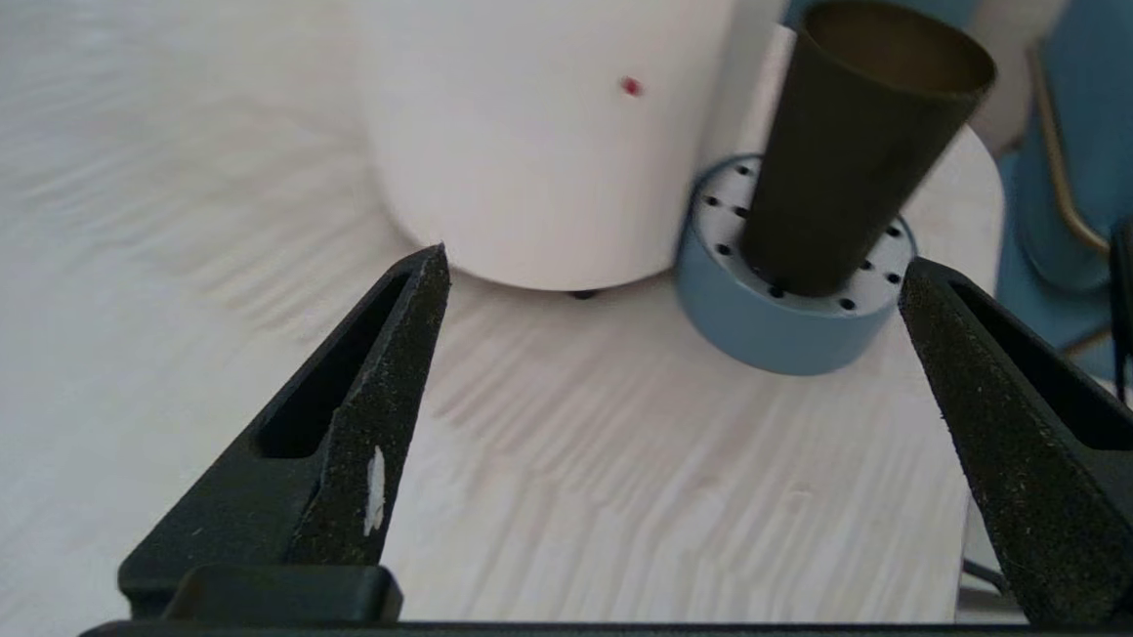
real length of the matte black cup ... 0.126 meters
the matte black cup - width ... 0.064 meters
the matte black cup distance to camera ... 0.241 meters
